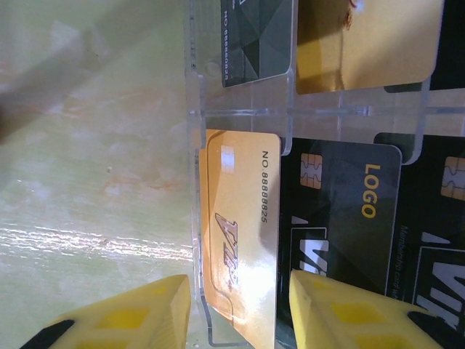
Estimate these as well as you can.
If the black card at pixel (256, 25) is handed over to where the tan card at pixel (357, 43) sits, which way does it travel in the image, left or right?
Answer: right
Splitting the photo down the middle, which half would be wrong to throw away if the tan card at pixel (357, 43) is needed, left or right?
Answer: right
